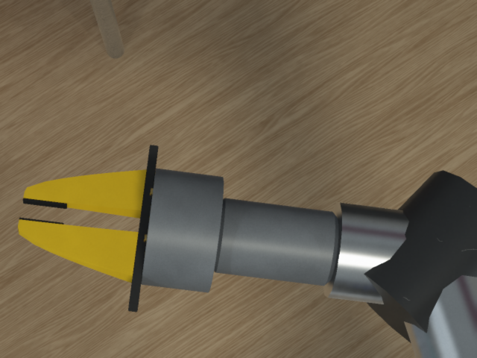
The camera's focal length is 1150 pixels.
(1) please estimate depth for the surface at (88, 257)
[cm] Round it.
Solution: 74 centimeters.
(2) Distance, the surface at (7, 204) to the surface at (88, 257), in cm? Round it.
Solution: 104 centimeters.
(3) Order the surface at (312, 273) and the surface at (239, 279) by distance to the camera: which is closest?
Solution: The surface at (312, 273).
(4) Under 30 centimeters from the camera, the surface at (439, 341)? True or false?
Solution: False.
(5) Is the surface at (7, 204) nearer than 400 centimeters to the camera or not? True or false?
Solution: True.
